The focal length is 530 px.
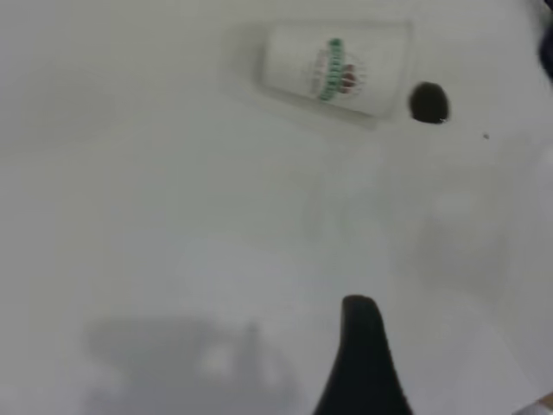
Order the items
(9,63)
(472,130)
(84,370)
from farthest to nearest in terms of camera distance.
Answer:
(472,130)
(9,63)
(84,370)

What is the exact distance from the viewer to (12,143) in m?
0.454

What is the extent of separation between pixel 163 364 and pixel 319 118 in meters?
0.263

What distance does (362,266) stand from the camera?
1.598 ft

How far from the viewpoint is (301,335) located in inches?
18.31

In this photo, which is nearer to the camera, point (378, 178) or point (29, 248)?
point (29, 248)

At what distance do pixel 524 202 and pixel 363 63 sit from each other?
0.732 ft

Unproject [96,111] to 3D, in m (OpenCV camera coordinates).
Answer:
(-0.165, -0.090, 0.472)

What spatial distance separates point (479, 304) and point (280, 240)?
198mm

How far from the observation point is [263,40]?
516 millimetres

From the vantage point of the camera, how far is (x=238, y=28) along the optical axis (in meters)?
0.515

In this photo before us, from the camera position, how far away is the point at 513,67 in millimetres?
557

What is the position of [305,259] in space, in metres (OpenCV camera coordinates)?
(0.021, 0.042, 0.479)

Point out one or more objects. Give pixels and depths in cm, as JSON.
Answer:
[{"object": "cup", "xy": [337, 68], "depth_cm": 44.6}]

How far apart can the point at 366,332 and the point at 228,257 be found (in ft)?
1.206

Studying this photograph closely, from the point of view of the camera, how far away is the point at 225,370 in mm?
448

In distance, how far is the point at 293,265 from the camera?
18.74 inches

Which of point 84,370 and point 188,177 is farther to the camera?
point 188,177
